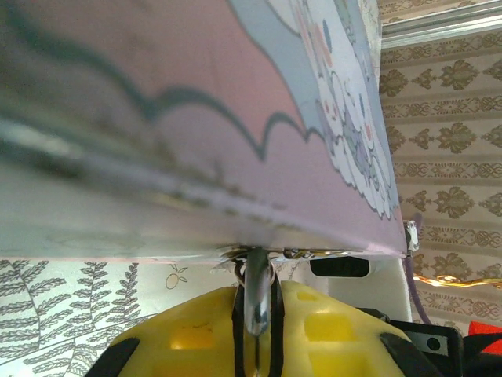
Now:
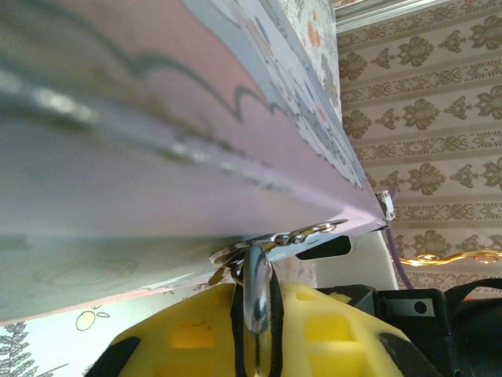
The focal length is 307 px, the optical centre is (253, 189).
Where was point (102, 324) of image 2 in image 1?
[181, 288]
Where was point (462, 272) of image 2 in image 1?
[480, 299]
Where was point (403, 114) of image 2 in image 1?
[438, 135]
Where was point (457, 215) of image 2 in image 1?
[482, 242]
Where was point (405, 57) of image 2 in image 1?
[448, 80]
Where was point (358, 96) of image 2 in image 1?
[395, 113]
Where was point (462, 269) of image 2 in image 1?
[481, 296]
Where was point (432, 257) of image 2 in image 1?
[453, 279]
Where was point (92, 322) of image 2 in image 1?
[176, 284]
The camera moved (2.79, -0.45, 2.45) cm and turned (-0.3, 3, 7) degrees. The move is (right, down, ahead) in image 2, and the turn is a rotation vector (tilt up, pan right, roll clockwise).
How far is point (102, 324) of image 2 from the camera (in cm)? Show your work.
Match in image 1: (181, 288)
Lens distortion: small
With the camera's turn undone = (181, 288) rotated by (0.3, -3, -7) degrees = (177, 297)
Shift in x = 177 − 102 = 75 px
Pixels from centre = 177 − 253 = -76 px
Depth = (focal length × move right − pixels from centre × move ahead) ÷ shift = (307 × 2.79 − (-76) × 2.45) ÷ 75 = (856.53 − (-186.2)) ÷ 75 = 1042.73 ÷ 75 = 13.9 cm
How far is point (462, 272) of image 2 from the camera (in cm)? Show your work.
Match in image 1: (480, 299)
Lens distortion: small
With the camera's turn undone = (480, 299) rotated by (0.3, -3, -7) degrees = (467, 267)
Shift in x = 467 − 462 = 5 px, too small to triangulate
Estimated depth ≈ 60.3 cm
